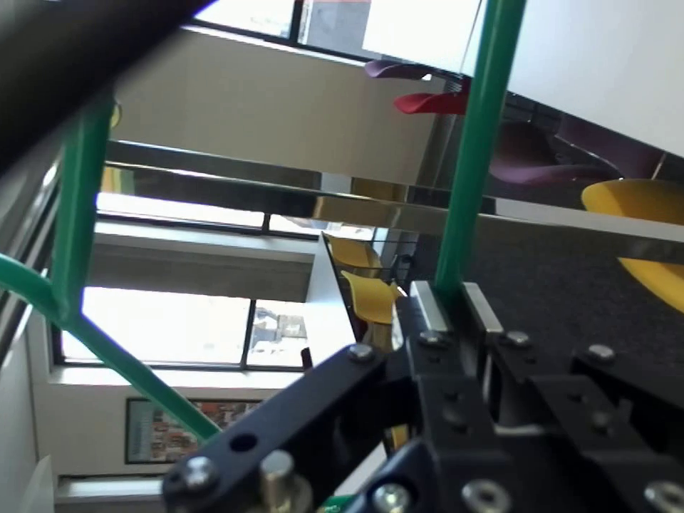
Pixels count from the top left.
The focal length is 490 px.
Which lies at the greater depth: the spot at (260, 199) or the spot at (566, 48)?
=> spot at (566, 48)
Is the spot at (316, 266) or the spot at (130, 169) the nearer one?
=> spot at (130, 169)
How much extra distance from the camera does the spot at (376, 133) have compared with the spot at (501, 273) (meters)? No need to be exact.
=> 1.0
Estimate the distance from the camera to the spot at (43, 360). Use meters. No need to be exact.
=> 4.1
Straight-line distance, the spot at (130, 169) to the spot at (43, 360) (meters)? No need to be exact.
=> 4.5
